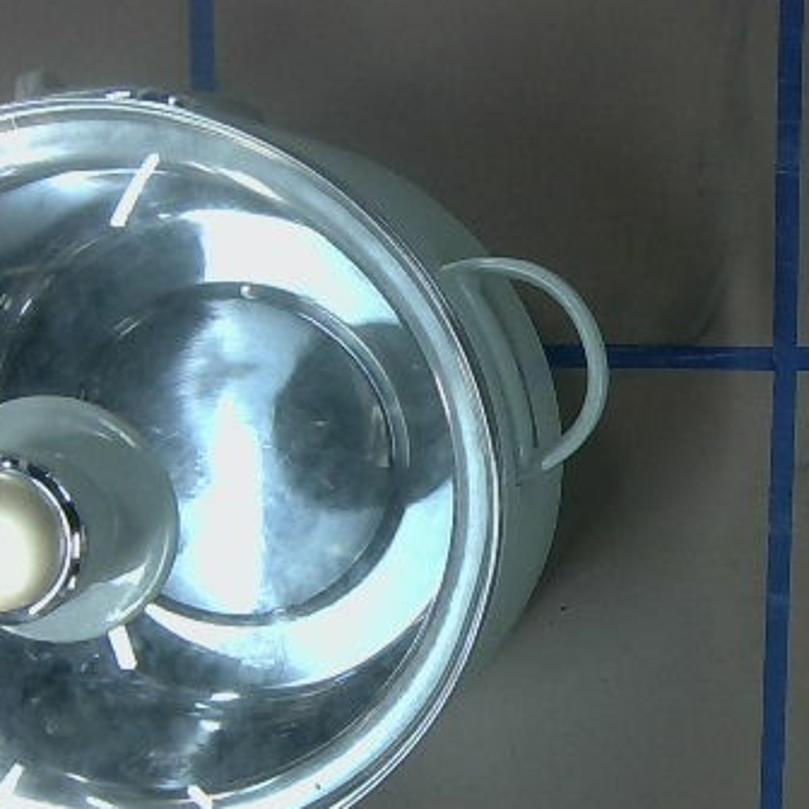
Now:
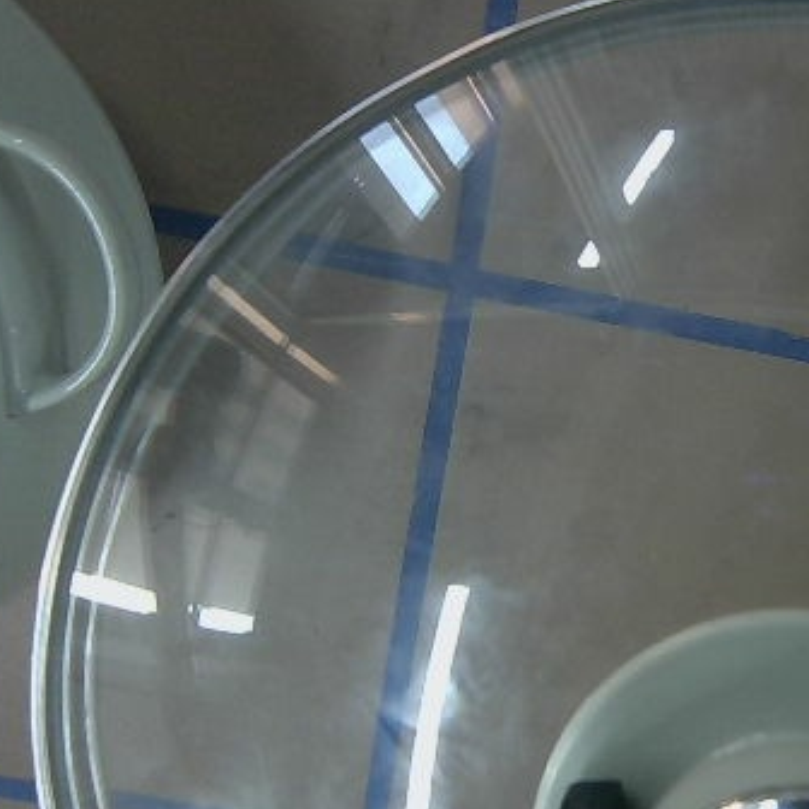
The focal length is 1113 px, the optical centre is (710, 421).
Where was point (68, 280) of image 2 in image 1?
[529, 380]
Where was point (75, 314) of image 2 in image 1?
[535, 407]
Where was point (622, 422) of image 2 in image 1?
out of view
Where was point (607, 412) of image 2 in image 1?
out of view
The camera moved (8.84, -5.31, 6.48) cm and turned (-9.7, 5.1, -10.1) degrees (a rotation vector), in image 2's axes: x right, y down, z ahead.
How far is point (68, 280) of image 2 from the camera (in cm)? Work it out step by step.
Match in image 1: (529, 380)
Lens distortion: small
Corrected for the turn = (529, 380) rotated by (9.7, -5.1, 10.1) degrees = (448, 145)
Parallax in x = 448 - 68 = 380 px
Pixels from centre = 448 - 710 = -262 px
Depth = (focal length × move right - pixels from centre × move ahead) / parallax = (1113 × 8.84 - (-262) × 6.48) / 380 = (9838.92 - (-1697.76)) / 380 = 11536.68 / 380 = 30.4 cm
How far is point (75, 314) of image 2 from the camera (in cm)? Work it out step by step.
Match in image 1: (535, 407)
Lens distortion: small
Corrected for the turn = (535, 407) rotated by (9.7, -5.1, 10.1) degrees = (450, 174)
Parallax in x = 450 - 75 = 375 px
Pixels from centre = 450 - 710 = -260 px
Depth = (focal length × move right - pixels from centre × move ahead) / parallax = (1113 × 8.84 - (-260) × 6.48) / 375 = (9838.92 - (-1684.8)) / 375 = 11523.72 / 375 = 30.7 cm
